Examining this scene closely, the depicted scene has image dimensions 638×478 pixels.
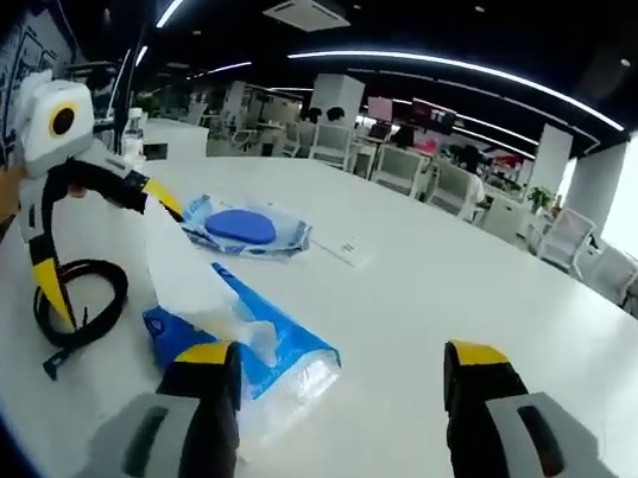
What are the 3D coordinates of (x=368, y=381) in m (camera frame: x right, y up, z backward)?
(0.041, -0.121, -0.188)

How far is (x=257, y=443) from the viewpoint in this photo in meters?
0.123

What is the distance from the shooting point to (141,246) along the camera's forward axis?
28.7cm

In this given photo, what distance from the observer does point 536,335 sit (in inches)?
10.27

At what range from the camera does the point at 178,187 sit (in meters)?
0.511

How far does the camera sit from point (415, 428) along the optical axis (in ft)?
0.477

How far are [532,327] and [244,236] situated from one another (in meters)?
0.471

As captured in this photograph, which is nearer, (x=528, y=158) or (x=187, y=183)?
(x=187, y=183)

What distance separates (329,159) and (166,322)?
2800 mm

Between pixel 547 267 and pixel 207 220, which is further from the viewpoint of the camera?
pixel 547 267

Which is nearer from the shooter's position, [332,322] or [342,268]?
[332,322]

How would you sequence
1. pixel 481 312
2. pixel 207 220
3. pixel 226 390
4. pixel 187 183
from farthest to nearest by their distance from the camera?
pixel 187 183, pixel 207 220, pixel 481 312, pixel 226 390

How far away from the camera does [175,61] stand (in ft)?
11.715

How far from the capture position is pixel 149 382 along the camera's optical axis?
0.136 m

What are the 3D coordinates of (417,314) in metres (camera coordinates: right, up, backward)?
(0.119, -0.093, -0.282)

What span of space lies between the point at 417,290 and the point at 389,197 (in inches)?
21.23

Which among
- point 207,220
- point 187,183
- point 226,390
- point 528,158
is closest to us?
point 226,390

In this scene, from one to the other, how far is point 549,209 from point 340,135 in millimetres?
2743

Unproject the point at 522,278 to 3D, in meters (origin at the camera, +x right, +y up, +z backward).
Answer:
(0.473, -0.094, -0.448)

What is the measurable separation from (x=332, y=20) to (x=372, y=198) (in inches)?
118.59

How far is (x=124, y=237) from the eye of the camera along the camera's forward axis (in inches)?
11.46

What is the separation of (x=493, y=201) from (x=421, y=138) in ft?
4.405

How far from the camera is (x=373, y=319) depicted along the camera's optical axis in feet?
0.869
